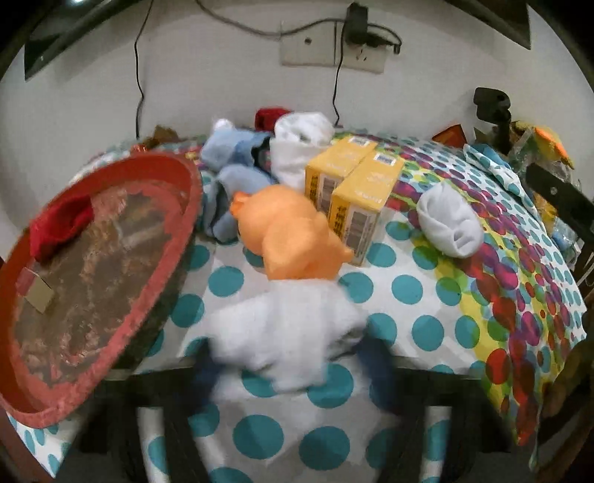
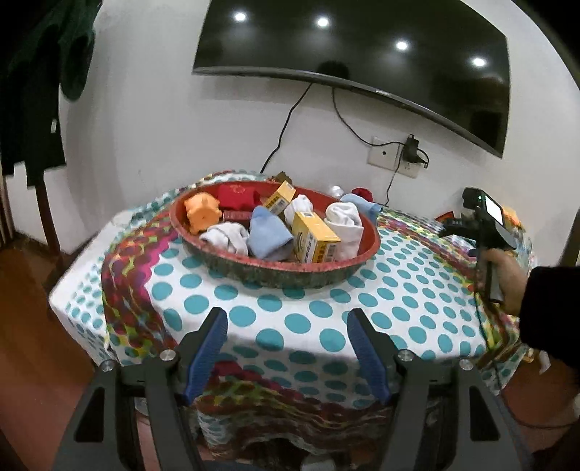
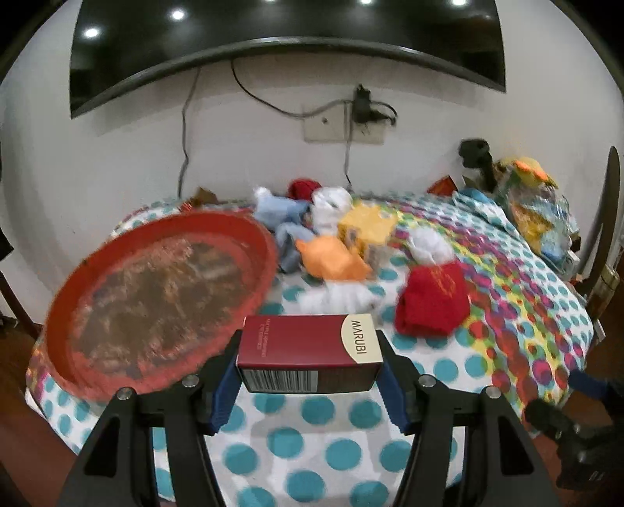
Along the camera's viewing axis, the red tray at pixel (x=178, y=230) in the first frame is 12.3 cm out.
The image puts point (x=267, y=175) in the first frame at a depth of 18.2 cm.
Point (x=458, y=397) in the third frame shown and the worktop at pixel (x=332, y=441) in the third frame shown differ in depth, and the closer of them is point (x=458, y=397) in the third frame shown.
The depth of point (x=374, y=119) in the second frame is 51.4 cm.
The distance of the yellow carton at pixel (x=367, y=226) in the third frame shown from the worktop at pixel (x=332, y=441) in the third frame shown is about 21.8 cm.
